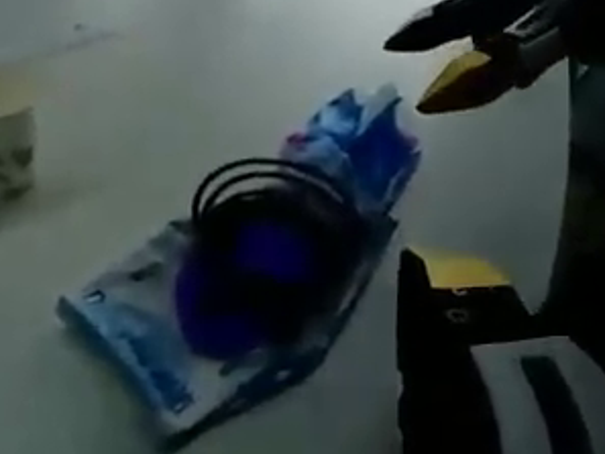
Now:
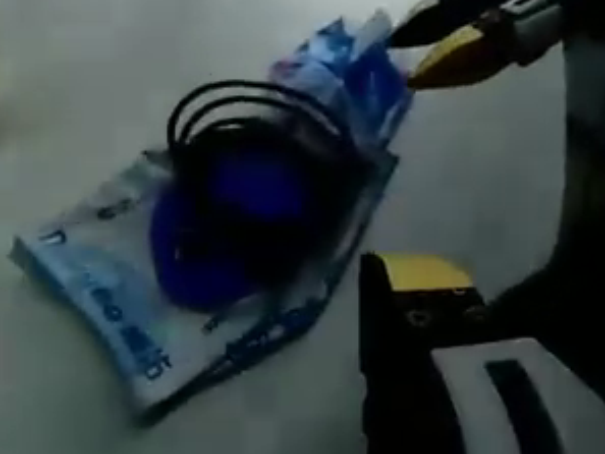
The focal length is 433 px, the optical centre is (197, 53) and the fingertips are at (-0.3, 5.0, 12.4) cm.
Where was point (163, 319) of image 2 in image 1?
[185, 364]
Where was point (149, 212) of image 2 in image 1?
[175, 274]
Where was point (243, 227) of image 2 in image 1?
[257, 286]
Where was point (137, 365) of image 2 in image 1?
[165, 401]
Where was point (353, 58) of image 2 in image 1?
[360, 130]
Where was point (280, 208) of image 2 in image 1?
[289, 270]
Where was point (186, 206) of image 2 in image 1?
[207, 268]
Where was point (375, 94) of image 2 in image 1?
[380, 164]
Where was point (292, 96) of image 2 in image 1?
[302, 171]
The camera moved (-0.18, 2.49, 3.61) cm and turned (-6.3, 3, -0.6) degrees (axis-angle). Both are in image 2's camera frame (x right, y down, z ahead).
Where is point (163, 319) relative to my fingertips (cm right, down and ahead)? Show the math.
Same point in image 1: (185, 364)
Lens distortion: too large to triangulate
Depth by eye ≈ 18.5 cm
Right of the camera ≈ -1.7 cm
Down from the camera ≈ 13.2 cm
From the fingertips = (right, down, depth) - fingertips = (-1.7, 13.2, 18.5) - (-0.3, 5.0, 12.4) = (-1.4, 8.2, 6.1) cm
Between the fingers? no
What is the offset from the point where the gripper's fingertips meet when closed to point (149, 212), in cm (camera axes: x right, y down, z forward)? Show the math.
Same point in image 1: (175, 274)
Lens distortion: too large to triangulate
Depth by eye ≈ 23.6 cm
Right of the camera ≈ -2.7 cm
Down from the camera ≈ 9.2 cm
From the fingertips = (right, down, depth) - fingertips = (-2.7, 9.2, 23.6) - (-0.3, 5.0, 12.4) = (-2.4, 4.2, 11.2) cm
Between the fingers? no
